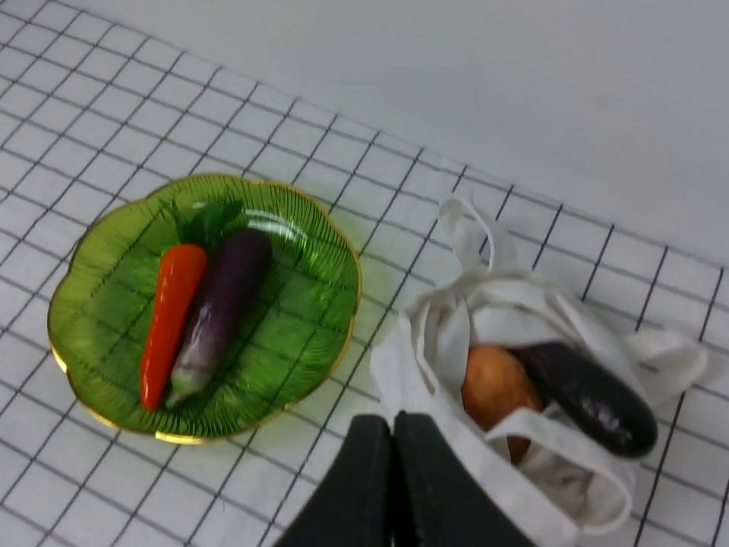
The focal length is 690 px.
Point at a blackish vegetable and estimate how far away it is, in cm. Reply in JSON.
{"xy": [611, 412], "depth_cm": 44.1}
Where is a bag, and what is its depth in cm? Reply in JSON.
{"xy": [563, 494], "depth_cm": 44.3}
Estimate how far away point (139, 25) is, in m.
0.73
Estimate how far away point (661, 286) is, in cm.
60.6
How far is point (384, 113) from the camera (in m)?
0.66
